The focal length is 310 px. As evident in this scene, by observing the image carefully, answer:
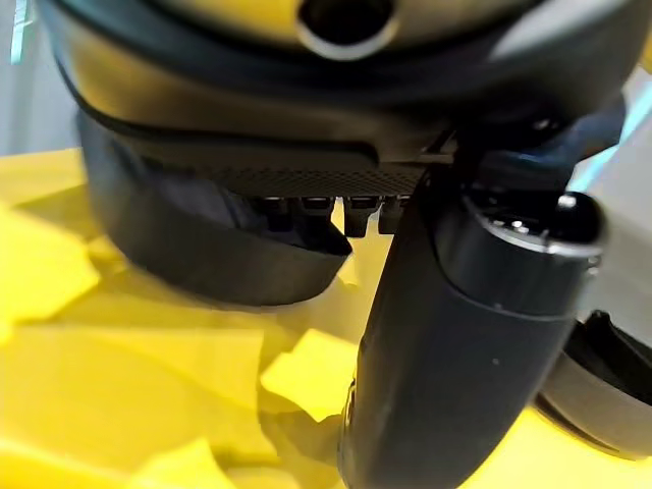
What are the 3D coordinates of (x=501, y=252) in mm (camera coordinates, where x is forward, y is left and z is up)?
(45, -24, 1)

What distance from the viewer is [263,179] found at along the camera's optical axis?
0.079 metres

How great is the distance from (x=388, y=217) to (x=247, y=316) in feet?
0.289

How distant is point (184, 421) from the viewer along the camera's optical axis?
0.394ft

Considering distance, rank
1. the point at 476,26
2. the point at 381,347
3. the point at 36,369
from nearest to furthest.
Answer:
the point at 476,26 → the point at 381,347 → the point at 36,369

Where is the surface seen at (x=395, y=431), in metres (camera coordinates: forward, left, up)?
(0.065, -0.012, -0.037)

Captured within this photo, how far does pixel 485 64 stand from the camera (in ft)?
0.132

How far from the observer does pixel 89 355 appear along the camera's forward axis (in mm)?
126

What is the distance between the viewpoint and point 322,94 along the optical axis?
1.73 inches

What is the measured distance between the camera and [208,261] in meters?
0.143

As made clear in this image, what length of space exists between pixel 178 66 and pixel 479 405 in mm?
74

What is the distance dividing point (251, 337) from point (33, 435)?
82mm

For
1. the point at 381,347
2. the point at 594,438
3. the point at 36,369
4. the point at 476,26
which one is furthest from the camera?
the point at 594,438

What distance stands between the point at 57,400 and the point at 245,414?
0.224ft

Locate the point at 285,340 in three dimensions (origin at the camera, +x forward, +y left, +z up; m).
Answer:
(0.155, 0.027, -0.042)

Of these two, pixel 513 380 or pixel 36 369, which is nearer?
pixel 513 380

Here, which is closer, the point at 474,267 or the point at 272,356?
the point at 474,267

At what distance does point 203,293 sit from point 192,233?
32mm

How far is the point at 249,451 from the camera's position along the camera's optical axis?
0.120 metres

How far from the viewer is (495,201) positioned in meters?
0.048

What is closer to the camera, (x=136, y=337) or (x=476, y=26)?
(x=476, y=26)

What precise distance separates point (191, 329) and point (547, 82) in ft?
0.504

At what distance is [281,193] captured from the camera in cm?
9.1
